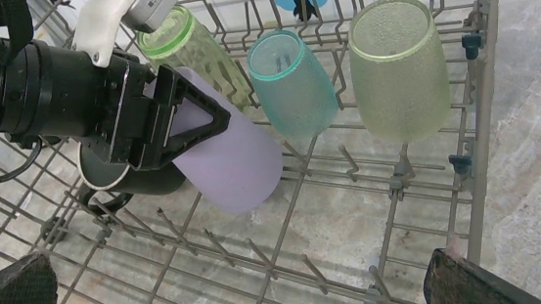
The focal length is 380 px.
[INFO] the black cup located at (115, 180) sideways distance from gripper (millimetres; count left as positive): 117
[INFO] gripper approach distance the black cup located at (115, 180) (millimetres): 240
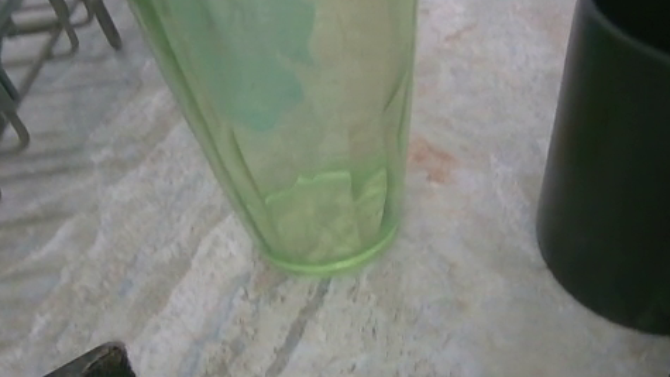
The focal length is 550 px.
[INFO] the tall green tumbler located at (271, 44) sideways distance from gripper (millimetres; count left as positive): 30
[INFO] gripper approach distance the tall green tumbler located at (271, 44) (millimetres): 57
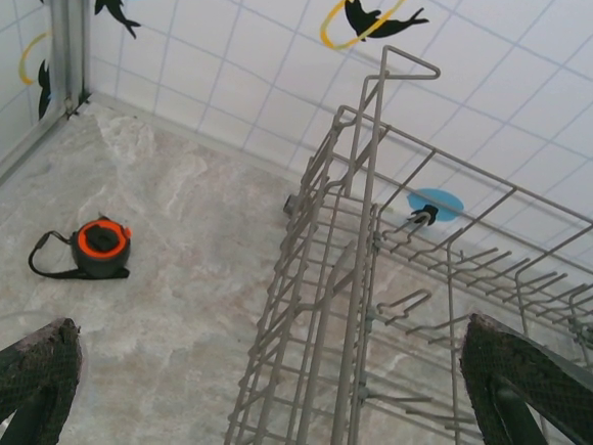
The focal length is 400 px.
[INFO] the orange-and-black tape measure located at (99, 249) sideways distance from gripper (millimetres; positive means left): 166
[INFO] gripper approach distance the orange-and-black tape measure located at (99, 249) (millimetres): 255
